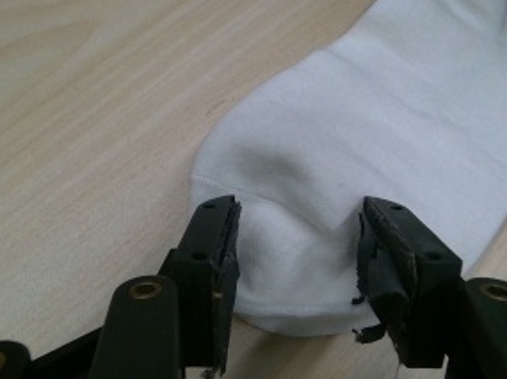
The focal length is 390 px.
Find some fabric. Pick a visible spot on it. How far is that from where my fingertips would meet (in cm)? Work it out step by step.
Where the fingertips would meet: pixel (299, 235), depth ≈ 11.4 cm
Fabric: pixel (417, 116), depth ≈ 12.7 cm
Ahead = object depth - fingertip depth = 12.7 - 11.4 = 1.3 cm
Right of the fingertips ≈ 4.0 cm
Down from the fingertips ≈ -3.8 cm
Total distance = sqrt(ahead^2 + right^2 + down^2) = sqrt(1.3^2 + 4.0^2 + (-3.8)^2) = 5.7 cm
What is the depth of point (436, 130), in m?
0.126
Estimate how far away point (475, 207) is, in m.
0.116
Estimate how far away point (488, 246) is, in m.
0.115
